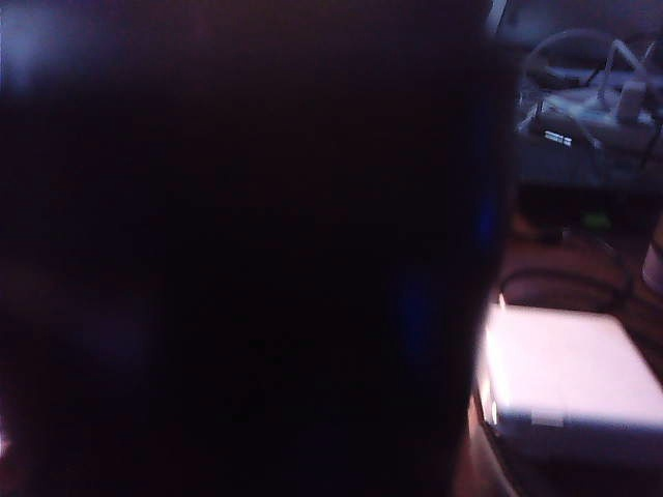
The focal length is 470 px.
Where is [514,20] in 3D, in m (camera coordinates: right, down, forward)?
(0.394, -0.506, 1.056)

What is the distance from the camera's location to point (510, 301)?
315mm

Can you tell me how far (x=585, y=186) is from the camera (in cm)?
41.8

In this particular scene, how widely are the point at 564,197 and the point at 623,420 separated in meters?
0.267

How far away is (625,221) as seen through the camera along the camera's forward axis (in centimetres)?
42.5

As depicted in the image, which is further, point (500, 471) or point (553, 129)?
point (553, 129)

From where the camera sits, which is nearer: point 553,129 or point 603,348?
point 603,348

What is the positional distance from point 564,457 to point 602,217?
0.282 metres

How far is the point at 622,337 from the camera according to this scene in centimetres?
24.4

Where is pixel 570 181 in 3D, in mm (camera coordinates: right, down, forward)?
(209, -59, 426)

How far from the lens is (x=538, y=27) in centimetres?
101.3

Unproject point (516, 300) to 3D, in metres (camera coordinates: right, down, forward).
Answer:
(0.120, 0.036, 0.317)

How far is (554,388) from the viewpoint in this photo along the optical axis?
0.210 m

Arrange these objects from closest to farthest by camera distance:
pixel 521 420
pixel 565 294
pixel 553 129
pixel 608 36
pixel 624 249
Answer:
pixel 521 420
pixel 565 294
pixel 624 249
pixel 553 129
pixel 608 36

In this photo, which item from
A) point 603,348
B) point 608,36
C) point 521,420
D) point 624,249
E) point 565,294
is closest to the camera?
point 521,420

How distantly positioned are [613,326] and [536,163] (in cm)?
25.5

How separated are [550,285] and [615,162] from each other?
0.748 feet

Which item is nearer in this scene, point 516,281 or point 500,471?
point 500,471

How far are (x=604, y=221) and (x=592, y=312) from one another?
14.5cm

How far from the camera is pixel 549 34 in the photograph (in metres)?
0.997

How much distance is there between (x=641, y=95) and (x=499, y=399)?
23.10 inches

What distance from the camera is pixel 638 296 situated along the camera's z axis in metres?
0.322

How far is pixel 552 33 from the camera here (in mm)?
989
